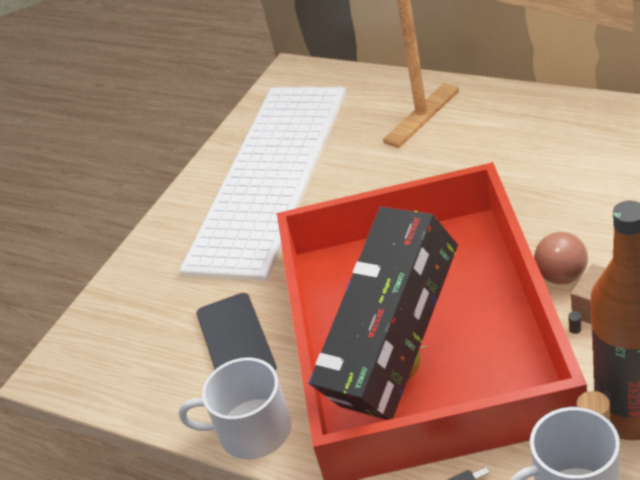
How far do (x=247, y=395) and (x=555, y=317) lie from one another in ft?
1.241

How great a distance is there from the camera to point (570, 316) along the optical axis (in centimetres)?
129.5

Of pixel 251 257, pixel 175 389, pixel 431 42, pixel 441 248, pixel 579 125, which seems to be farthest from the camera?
pixel 431 42

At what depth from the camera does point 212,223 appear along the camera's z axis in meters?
1.564

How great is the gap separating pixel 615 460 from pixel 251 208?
70.0 cm

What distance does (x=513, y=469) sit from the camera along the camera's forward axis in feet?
3.876

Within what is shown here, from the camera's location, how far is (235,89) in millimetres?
3305

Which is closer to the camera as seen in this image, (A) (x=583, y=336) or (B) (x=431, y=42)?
(A) (x=583, y=336)

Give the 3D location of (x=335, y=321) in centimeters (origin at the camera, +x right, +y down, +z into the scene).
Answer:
(1.7, 9.0, 120.4)

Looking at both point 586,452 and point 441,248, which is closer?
point 586,452

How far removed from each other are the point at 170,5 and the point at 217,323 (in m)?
2.558

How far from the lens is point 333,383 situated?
116.7 centimetres

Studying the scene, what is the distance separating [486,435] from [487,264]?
11.58 inches

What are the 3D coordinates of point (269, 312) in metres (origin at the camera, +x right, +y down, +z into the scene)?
(-0.067, 0.096, 1.432)

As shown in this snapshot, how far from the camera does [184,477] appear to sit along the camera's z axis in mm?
2256

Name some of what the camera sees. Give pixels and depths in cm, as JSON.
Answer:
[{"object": "phone", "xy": [233, 331], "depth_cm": 140.7}, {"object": "mug", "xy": [243, 397], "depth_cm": 131.4}]

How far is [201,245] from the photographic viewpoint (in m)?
1.533

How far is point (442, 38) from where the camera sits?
1719mm
